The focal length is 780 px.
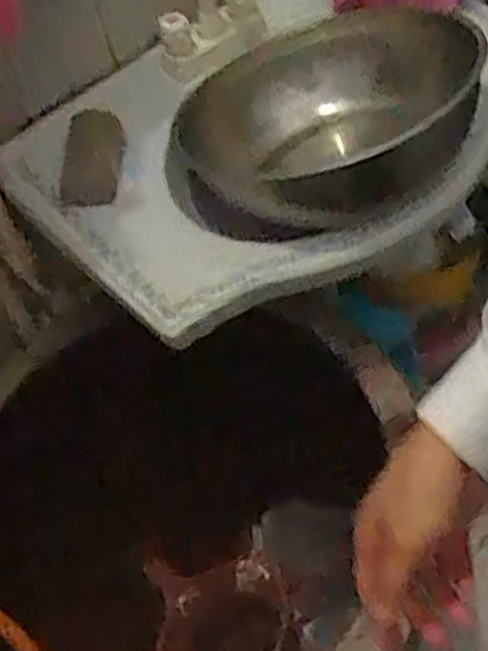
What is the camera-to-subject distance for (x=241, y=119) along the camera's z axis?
0.921 meters

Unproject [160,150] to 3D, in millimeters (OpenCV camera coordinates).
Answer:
(-95, -201, 898)

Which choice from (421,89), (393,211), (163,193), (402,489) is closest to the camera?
(402,489)

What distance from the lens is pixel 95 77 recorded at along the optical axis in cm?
93.8

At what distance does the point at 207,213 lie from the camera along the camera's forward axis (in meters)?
0.876

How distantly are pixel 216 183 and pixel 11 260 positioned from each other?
0.881ft

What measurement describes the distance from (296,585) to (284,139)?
55.3 cm

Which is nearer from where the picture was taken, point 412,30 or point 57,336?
point 412,30

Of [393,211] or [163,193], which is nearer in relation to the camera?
[393,211]

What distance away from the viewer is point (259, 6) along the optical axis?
0.929m

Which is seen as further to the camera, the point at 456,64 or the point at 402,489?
the point at 456,64

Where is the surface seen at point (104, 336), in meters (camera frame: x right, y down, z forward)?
(-0.194, 0.015, 1.114)

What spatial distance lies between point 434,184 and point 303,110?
0.216 meters

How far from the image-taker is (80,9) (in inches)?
31.70

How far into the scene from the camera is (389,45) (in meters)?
0.939

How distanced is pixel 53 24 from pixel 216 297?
33.0 cm

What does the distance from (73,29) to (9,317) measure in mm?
369

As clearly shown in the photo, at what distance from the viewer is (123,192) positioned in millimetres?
880

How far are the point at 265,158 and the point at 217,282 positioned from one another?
0.788 ft

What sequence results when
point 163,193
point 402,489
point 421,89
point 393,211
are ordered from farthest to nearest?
point 421,89, point 163,193, point 393,211, point 402,489

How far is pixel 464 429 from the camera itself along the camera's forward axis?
1.424 ft

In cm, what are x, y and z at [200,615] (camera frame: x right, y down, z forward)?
(-5.1, 34.8, 96.8)

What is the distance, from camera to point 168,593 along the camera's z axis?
0.973 metres
